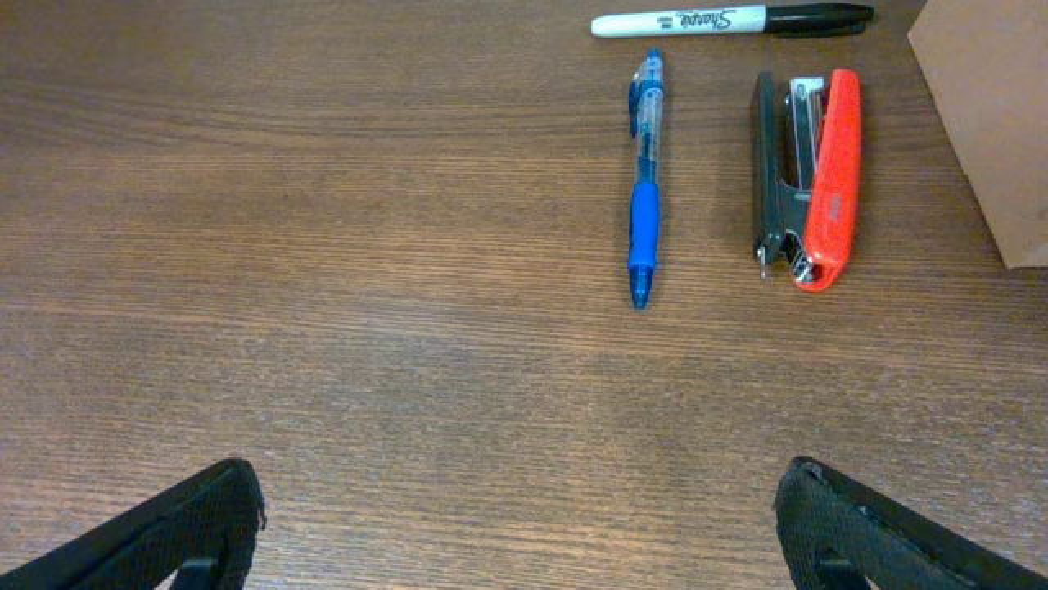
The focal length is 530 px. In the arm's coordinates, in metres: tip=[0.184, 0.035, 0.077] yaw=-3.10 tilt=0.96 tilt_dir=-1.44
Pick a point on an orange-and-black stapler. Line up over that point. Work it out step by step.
Orange-and-black stapler: at (806, 163)
Going straight down, the gripper lands at: (556, 530)
Error right in the picture ≈ 0.103 m
Error up in the picture ≈ 0.131 m
Picture right, in the arm's axes = (cos(yaw), sin(yaw)) = (cos(-3.10), sin(-3.10)) = (-0.999, -0.042)
Picture up, in the arm's axes = (-sin(yaw), cos(yaw)) = (0.042, -0.999)
Move = error right × picture right + error up × picture up = 0.103 × (-0.999, -0.042) + 0.131 × (0.042, -0.999) = (-0.097, -0.135) m
Target = tip + move = (0.184, 0.035) + (-0.097, -0.135) = (0.087, -0.100) m
Length of the move = √((-0.097)² + (-0.135)²) = 0.166 m
Lined up to begin with (within 0.02 m)? 0.166 ≥ 0.02, so no
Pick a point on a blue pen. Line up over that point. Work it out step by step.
Blue pen: at (645, 89)
Going straight down, the gripper lands at: (556, 530)
Error right in the picture ≈ 0.047 m
Error up in the picture ≈ 0.191 m
Picture right, in the arm's axes = (cos(yaw), sin(yaw)) = (cos(-3.10), sin(-3.10)) = (-0.999, -0.042)
Picture up, in the arm's axes = (-sin(yaw), cos(yaw)) = (0.042, -0.999)
Move = error right × picture right + error up × picture up = 0.047 × (-0.999, -0.042) + 0.191 × (0.042, -0.999) = (-0.039, -0.193) m
Target = tip + move = (0.184, 0.035) + (-0.039, -0.193) = (0.145, -0.158) m
Length of the move = √((-0.039)² + (-0.193)²) = 0.197 m
Lined up to begin with (within 0.02 m)? 0.197 ≥ 0.02, so no
